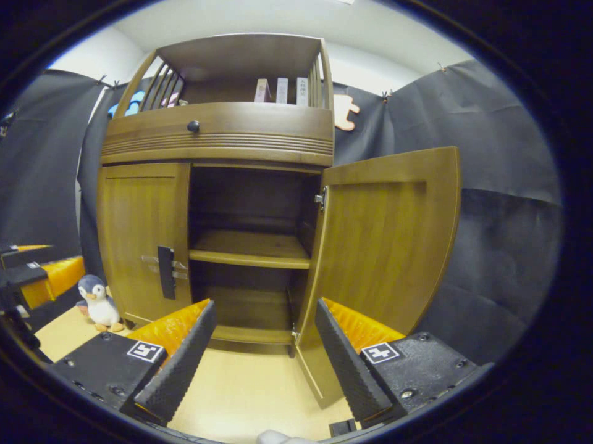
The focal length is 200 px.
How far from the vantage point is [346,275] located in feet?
0.920

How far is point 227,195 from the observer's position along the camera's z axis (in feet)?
2.301

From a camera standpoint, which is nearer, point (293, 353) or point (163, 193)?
point (163, 193)

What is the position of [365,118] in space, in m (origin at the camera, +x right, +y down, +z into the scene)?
(0.437, -0.690, 0.970)

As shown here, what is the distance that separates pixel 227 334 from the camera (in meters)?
0.444

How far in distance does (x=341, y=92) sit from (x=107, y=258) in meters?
1.395

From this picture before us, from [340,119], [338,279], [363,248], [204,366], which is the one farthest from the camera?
[340,119]

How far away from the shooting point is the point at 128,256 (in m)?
0.339

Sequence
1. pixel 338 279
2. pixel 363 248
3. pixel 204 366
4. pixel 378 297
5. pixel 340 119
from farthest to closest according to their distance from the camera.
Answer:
1. pixel 340 119
2. pixel 204 366
3. pixel 338 279
4. pixel 363 248
5. pixel 378 297

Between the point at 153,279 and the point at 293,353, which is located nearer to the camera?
the point at 153,279

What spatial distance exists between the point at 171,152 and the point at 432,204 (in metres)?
0.433

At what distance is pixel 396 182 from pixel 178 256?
41.8cm

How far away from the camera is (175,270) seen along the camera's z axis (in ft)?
1.184

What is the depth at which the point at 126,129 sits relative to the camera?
28.2 cm

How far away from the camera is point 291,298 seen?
679 mm

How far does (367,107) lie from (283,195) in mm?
878

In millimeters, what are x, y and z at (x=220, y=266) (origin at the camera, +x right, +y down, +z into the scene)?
(-306, 208, 740)

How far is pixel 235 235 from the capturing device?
591mm

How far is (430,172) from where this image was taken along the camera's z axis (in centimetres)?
14.4

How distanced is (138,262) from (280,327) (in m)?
0.459

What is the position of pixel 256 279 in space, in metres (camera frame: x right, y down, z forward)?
(-0.163, 0.270, 0.777)

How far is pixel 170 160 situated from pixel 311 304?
0.464 meters

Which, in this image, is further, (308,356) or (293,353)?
(293,353)
